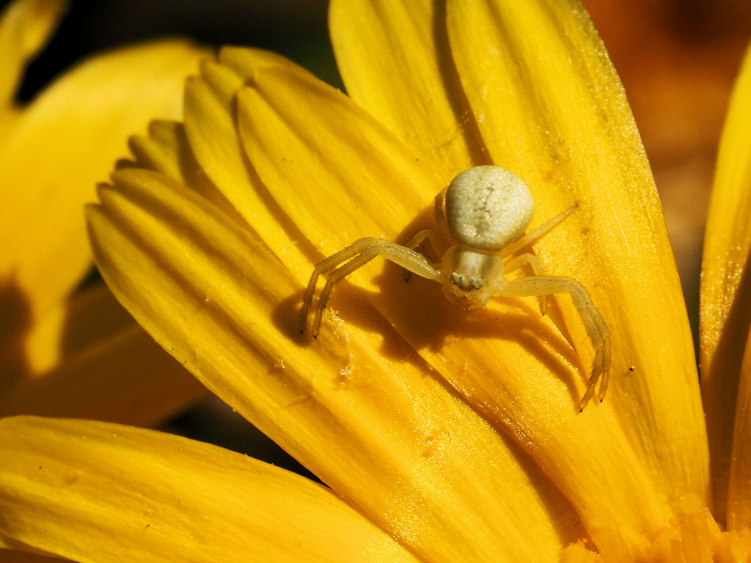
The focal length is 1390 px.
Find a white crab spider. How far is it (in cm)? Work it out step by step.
Location: (477, 257)
Endpoints: (318, 263), (583, 286)
Apparent span = √((583 - 318)² + (286 - 263)²) = 266 px
Real span ≈ 1.2 cm
Distance from the camera = focal length × real span / apparent span = 1390 × 1.2 / 266 = 6.3 cm
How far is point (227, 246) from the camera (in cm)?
6.2
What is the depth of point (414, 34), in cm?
6.5
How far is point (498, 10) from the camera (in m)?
0.064
